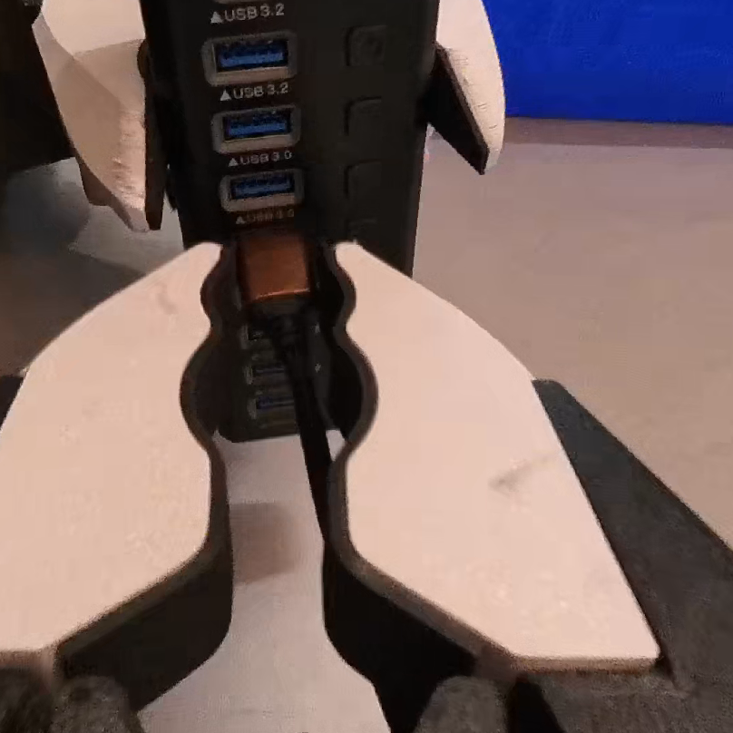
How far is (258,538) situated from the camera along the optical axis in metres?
0.25

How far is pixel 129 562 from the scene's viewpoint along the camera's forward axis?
7.1 centimetres

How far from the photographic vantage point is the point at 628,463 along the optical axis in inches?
3.49

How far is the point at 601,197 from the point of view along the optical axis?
40.7 cm

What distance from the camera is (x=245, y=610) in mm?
236

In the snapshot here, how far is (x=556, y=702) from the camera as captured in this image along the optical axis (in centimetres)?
6.6

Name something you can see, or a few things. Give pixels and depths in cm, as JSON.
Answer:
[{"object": "grey table", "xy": [728, 370], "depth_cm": 34.9}, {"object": "copper-coloured USB plug", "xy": [270, 271], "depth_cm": 13.8}]

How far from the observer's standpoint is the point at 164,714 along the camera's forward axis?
0.704 feet

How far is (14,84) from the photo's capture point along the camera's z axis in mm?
234
